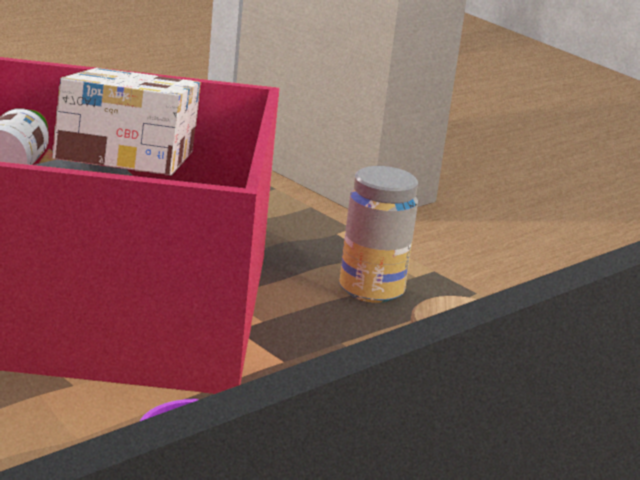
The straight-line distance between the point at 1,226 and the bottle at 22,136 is 0.12 meters.
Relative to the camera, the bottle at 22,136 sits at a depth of 1.04 meters.
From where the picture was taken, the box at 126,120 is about 0.99 meters away.
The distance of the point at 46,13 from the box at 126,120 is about 3.56 meters.
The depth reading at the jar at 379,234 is 1.14 meters.
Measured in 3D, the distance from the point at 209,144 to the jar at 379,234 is 0.18 meters.
